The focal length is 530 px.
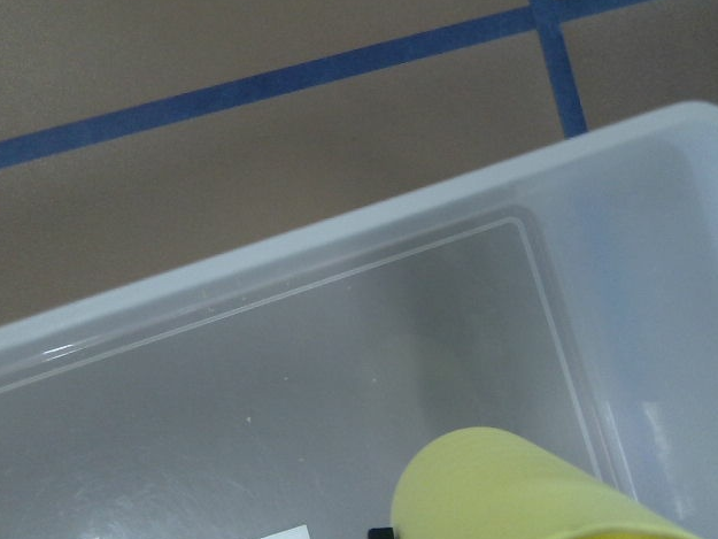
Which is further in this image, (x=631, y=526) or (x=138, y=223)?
(x=138, y=223)

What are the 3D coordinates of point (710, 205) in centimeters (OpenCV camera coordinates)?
(8.6, -1.6, 12.9)

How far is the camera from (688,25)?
0.220 m

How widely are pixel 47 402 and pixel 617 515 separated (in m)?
0.211

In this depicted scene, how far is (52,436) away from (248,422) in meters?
0.074

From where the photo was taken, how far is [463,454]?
7.15 inches

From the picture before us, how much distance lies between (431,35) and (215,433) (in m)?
0.179

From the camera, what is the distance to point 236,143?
207mm

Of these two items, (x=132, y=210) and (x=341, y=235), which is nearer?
(x=341, y=235)

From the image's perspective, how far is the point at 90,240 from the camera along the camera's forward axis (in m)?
0.204

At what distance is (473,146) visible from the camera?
0.214 metres

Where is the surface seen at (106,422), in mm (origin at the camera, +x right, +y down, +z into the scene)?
(-97, 59, 205)

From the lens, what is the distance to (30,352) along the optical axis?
201 millimetres

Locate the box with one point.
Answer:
(339,240)

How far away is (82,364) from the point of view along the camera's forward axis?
0.204m

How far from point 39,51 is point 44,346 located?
4.37 inches

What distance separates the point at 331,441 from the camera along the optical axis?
212mm

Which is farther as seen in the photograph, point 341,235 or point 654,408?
point 654,408
